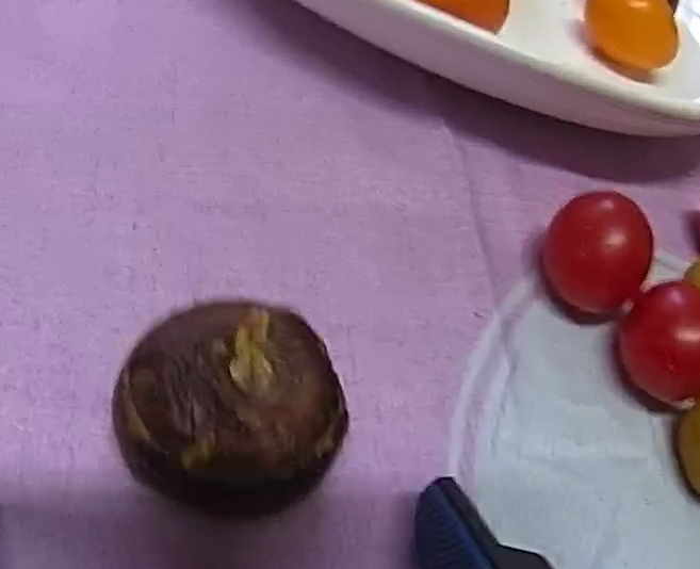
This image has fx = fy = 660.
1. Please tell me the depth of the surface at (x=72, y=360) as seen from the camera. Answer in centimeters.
12.4
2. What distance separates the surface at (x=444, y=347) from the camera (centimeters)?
14.9
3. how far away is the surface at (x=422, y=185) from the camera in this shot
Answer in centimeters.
17.6
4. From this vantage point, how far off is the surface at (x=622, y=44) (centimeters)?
21.4
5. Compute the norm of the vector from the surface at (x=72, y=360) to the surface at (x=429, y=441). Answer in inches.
3.0
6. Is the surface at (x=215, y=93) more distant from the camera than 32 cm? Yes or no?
No
